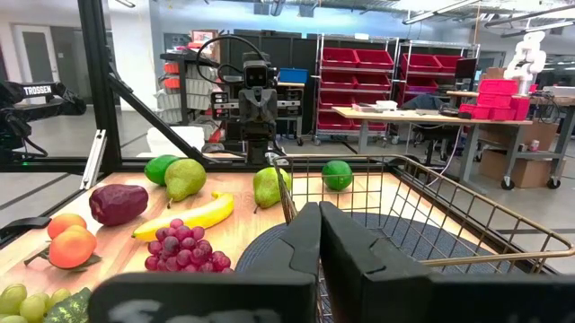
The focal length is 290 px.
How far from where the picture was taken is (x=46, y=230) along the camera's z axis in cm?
45.3

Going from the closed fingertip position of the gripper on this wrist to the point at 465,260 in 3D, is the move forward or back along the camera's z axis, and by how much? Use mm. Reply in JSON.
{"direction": "forward", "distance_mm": 97}

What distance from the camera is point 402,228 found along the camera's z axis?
49.7 centimetres

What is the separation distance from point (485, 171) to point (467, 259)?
3814 millimetres

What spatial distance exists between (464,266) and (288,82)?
13.806ft

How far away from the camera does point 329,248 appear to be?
0.277 feet

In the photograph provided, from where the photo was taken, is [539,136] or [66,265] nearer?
[66,265]

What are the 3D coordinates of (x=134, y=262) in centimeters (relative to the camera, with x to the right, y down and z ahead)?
(-20.6, 13.3, 38.5)

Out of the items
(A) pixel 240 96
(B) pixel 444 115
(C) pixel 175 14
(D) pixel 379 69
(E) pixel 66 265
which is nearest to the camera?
(E) pixel 66 265

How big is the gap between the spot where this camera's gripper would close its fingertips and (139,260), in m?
0.37

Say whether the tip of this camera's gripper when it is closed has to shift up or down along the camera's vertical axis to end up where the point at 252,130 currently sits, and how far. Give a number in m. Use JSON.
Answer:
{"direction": "up", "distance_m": 0.100}

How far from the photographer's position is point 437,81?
468.0cm

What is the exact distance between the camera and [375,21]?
5.21 metres

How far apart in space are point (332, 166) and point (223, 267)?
1.236ft

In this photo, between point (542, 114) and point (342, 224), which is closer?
point (342, 224)

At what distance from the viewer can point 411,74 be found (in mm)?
4615

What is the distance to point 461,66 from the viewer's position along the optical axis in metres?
4.27

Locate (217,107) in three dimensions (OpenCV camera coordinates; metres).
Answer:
(-0.148, -0.118, 0.608)

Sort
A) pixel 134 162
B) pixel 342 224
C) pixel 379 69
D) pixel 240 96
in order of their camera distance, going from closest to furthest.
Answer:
pixel 342 224, pixel 240 96, pixel 134 162, pixel 379 69

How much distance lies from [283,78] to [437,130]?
7.452 ft

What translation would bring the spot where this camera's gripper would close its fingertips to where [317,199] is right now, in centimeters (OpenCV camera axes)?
(5.0, 5.7, 49.9)

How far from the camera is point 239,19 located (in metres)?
5.16

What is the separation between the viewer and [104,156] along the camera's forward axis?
694 mm

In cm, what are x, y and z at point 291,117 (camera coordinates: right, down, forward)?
(4.5, -70.1, 449.1)

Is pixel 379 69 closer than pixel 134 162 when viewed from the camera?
No

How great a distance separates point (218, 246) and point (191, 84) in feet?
8.08

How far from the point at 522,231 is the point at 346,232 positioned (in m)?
2.74
